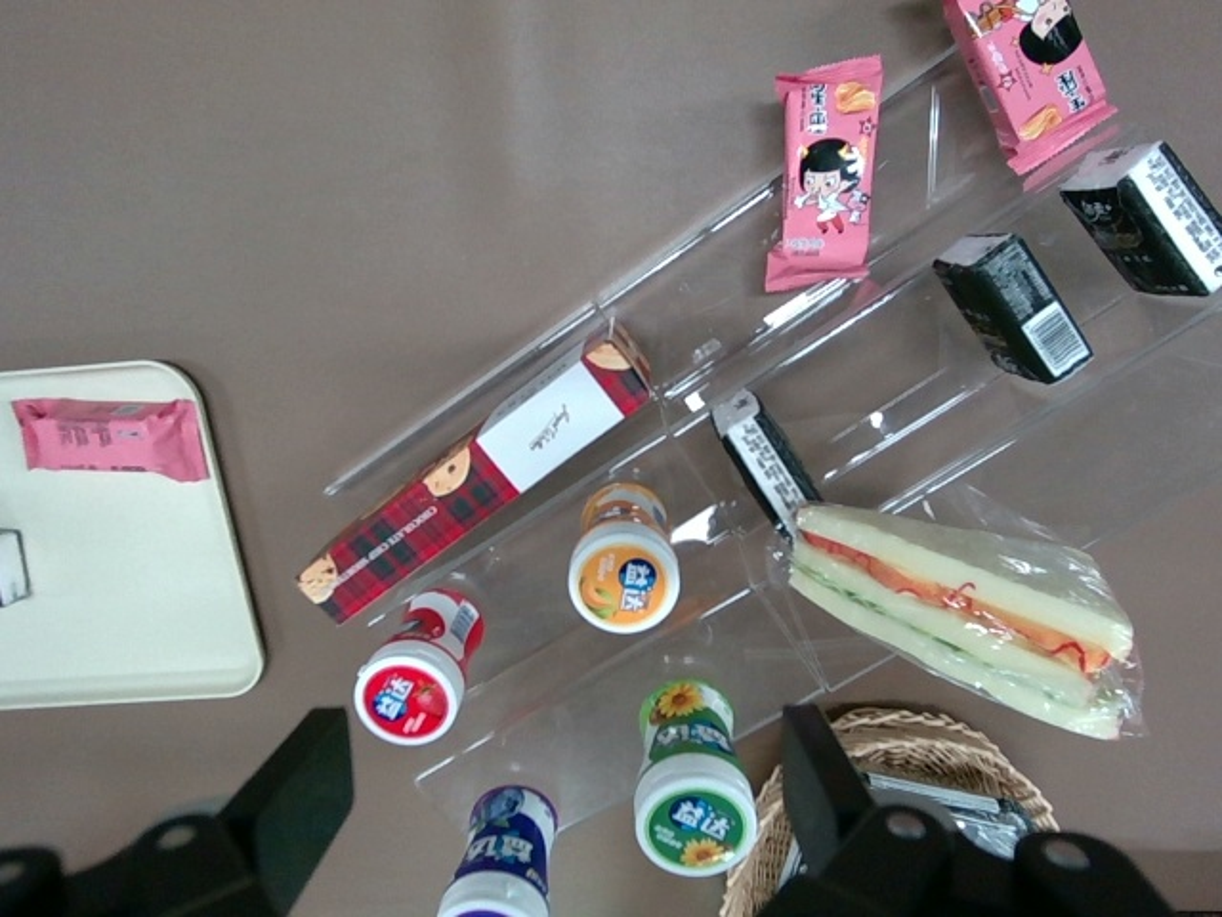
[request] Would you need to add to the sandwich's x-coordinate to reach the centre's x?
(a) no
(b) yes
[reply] a
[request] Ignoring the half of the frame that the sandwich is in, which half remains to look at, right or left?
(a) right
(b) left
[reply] b
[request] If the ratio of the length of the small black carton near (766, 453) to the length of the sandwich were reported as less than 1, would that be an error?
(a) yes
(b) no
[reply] b
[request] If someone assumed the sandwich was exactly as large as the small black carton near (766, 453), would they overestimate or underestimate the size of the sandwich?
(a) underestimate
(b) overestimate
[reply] a
